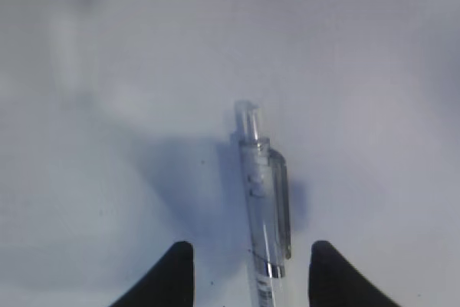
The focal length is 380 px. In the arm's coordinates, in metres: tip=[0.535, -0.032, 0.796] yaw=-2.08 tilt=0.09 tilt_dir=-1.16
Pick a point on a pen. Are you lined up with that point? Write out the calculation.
Pen: pixel (263, 164)
Spot straight below the gripper: (250, 246)
Gap right in the picture ≈ 0.004 m
Gap up in the picture ≈ 0.031 m
Picture right, in the arm's axes = (cos(yaw), sin(yaw)) = (cos(-2.08), sin(-2.08)) = (-0.487, -0.873)
Picture up, in the arm's axes = (-sin(yaw), cos(yaw)) = (0.873, -0.487)
Move = gap right × picture right + gap up × picture up = 0.004 × (-0.487, -0.873) + 0.031 × (0.873, -0.487) = (0.025, -0.019) m
Goal = tip + move = (0.535, -0.032) + (0.025, -0.019) = (0.560, -0.051) m
Length of the move = √(0.025² + (-0.019)²) = 0.031 m
Lined up (within 0.02 m)? 0.031 ≥ 0.02, so no
